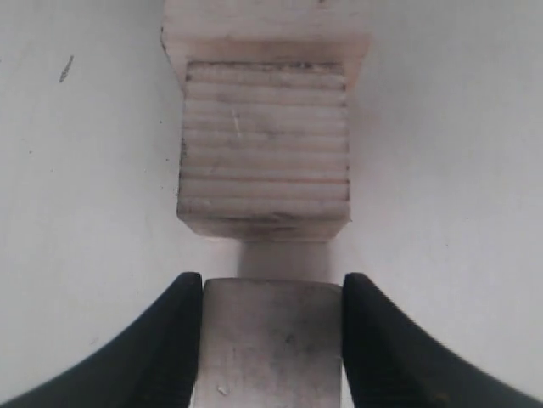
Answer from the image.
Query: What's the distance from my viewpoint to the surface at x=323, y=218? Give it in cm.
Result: 11.7
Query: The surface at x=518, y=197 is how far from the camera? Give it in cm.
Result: 16.6
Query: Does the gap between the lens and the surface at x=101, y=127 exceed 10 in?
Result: No
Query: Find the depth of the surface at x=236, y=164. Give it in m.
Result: 0.121
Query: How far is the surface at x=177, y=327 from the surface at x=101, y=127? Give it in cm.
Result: 11.9
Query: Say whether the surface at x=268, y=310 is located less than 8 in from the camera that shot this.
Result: Yes
